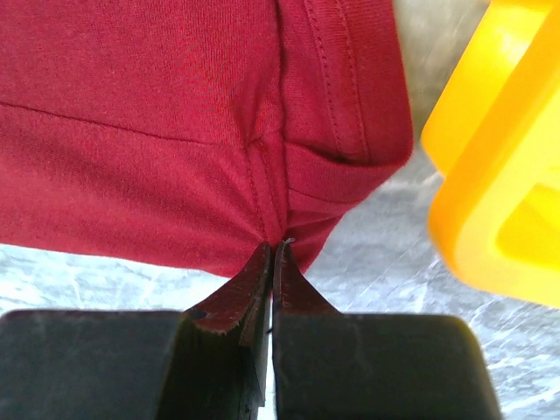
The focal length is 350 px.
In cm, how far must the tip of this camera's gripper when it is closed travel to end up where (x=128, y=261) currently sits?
6.8

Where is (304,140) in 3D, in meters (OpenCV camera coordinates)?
(0.007, -0.026, 0.131)

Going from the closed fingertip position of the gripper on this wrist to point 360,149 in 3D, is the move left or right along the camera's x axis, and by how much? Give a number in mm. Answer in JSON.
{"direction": "right", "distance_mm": 33}

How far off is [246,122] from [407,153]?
6.1 centimetres

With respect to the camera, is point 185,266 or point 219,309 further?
point 185,266

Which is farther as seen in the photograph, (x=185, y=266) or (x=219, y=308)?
(x=185, y=266)

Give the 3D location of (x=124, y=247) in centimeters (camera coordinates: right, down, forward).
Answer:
(-7.1, 1.7, 14.9)

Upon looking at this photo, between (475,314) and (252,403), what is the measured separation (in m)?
0.16

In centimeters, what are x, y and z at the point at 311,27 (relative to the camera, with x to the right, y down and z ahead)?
(0.8, -5.7, 10.7)

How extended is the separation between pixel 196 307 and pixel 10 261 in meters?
0.13

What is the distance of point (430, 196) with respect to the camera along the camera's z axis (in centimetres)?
14.3

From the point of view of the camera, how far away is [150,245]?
149mm

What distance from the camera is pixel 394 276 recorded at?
0.547ft

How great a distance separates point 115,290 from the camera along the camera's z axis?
167 mm

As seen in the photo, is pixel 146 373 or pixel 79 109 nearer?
pixel 146 373

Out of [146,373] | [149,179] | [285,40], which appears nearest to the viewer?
[146,373]

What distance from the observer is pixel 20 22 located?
10.6cm

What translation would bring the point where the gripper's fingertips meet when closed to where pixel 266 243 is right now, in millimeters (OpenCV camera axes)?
(-3, -4, -6)

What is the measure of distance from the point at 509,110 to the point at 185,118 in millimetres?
100

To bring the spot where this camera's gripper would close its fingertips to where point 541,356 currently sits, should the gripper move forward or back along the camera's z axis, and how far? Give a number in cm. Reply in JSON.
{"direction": "forward", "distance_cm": 5.6}

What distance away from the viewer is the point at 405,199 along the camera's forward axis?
0.14 meters

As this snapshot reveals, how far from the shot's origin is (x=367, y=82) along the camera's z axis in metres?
0.12

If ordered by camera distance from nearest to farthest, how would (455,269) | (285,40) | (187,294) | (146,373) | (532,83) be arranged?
(146,373)
(532,83)
(455,269)
(285,40)
(187,294)

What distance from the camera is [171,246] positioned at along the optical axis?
149mm

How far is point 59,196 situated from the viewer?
0.14 metres

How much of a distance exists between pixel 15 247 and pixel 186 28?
124 millimetres
